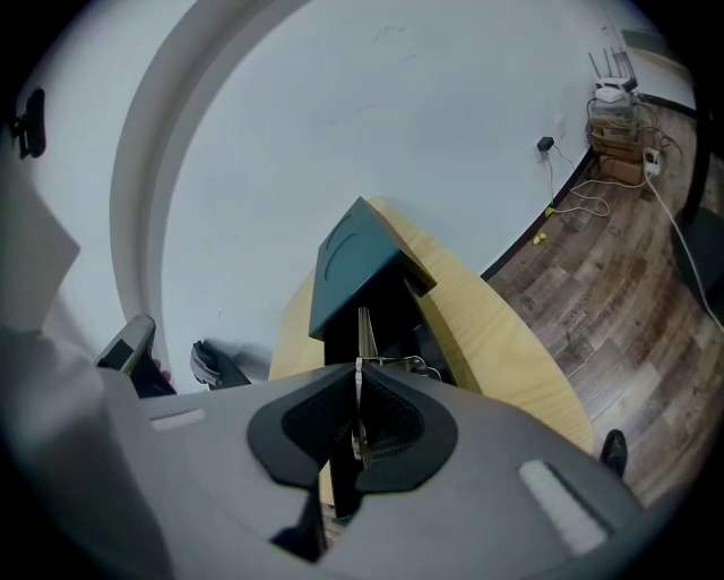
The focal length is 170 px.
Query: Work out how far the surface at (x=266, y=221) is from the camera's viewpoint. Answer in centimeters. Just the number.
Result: 48
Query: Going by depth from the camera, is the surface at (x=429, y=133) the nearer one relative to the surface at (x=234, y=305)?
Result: Yes
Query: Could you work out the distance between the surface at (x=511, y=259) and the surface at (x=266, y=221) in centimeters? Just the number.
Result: 125
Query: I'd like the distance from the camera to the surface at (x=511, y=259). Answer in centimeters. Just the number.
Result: 83
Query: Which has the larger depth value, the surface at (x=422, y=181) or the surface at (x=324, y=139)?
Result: surface at (x=422, y=181)
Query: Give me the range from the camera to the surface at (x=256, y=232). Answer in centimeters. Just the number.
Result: 49
